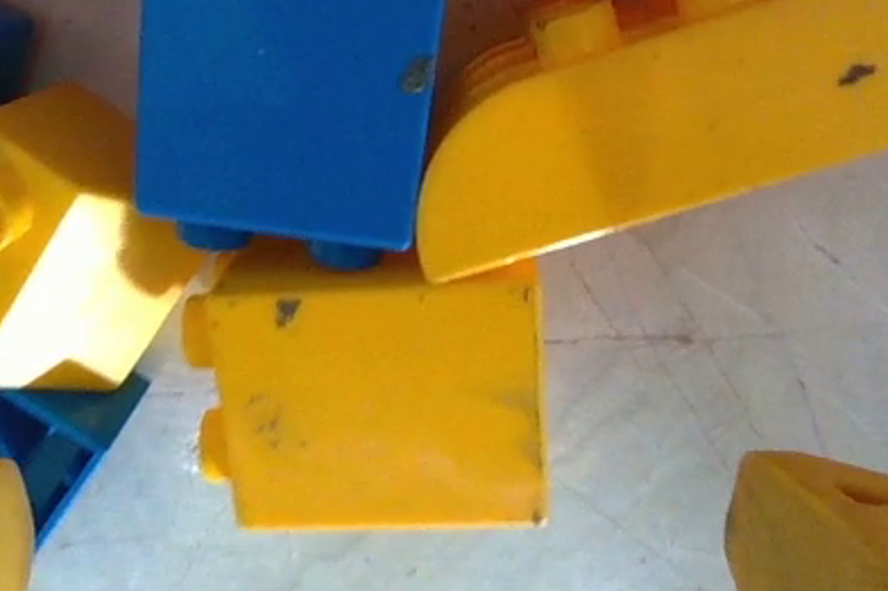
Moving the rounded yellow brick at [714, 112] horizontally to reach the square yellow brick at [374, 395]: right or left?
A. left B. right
A.
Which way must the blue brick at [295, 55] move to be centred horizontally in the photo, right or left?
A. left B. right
B.
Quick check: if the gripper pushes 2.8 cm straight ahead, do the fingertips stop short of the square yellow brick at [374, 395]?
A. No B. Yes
A.
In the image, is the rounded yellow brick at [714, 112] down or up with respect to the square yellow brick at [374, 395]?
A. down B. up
B.
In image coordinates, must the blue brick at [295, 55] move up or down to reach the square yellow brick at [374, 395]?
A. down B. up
A.
